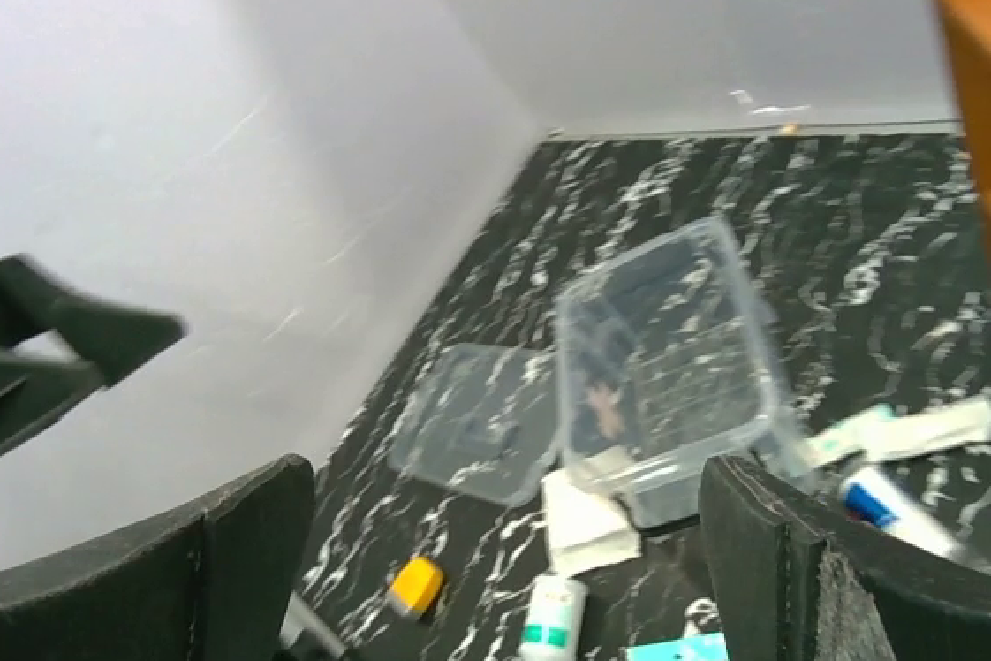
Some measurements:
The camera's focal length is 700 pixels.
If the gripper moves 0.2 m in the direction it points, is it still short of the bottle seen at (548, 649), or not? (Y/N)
N
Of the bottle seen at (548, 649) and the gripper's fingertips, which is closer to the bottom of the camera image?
The bottle seen at (548, 649) is nearer the bottom of the camera image than the gripper's fingertips.
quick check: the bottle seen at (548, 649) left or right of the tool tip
Confirmed: right.
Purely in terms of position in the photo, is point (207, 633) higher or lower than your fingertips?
In the photo, point (207, 633) appears lower than the fingertips.
